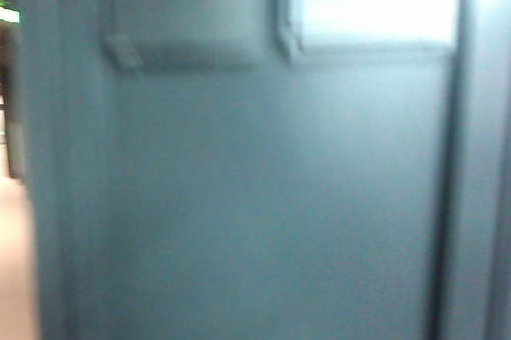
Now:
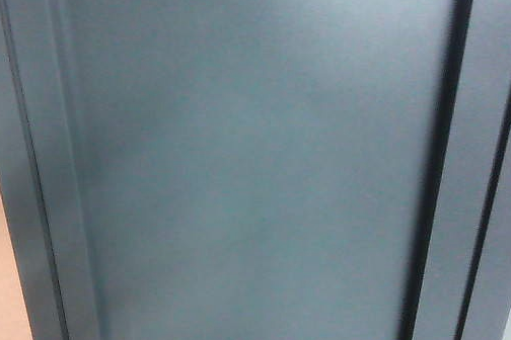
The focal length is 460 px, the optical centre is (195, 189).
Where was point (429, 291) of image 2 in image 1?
out of view
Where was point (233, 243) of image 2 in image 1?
out of view
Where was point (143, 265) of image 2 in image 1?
out of view
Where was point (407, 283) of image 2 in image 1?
out of view
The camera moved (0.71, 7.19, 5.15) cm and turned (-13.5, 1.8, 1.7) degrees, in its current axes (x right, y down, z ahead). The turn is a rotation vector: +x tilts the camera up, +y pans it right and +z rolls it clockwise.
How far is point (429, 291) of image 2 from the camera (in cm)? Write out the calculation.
Match in image 1: out of view, so can't triangulate
Depth by eye ~ 29.6 cm
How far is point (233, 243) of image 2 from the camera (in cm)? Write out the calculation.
Match in image 1: out of view, so can't triangulate
Depth by eye ~ 29.9 cm
